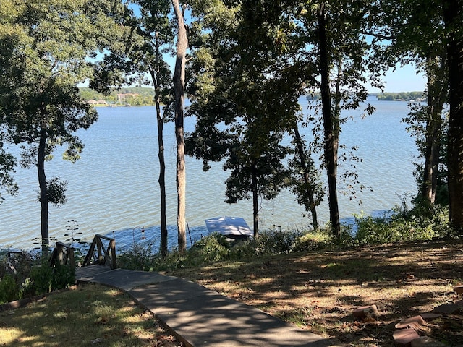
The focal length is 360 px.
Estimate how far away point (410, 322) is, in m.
3.50
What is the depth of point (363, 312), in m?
4.09
